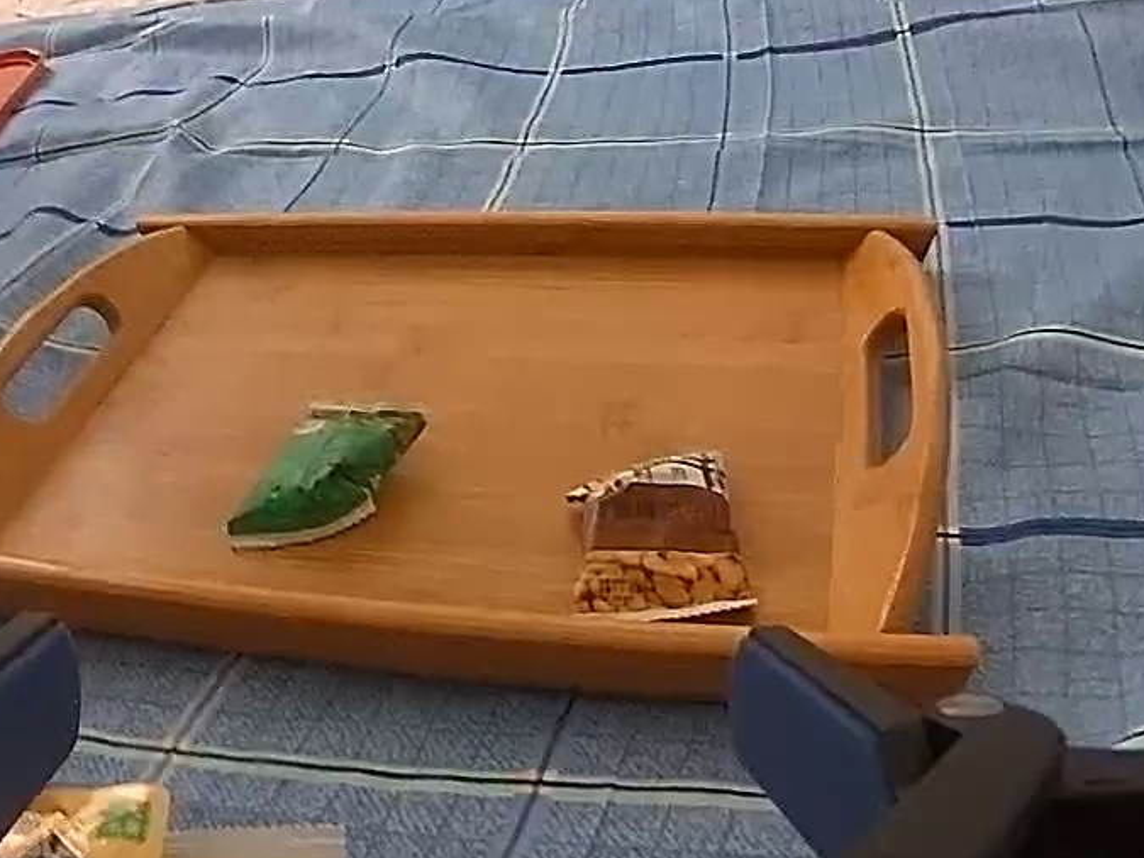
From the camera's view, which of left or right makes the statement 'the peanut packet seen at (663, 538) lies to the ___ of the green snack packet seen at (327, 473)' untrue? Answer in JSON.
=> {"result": "left"}
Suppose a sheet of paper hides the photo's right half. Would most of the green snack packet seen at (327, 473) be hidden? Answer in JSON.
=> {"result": "no"}
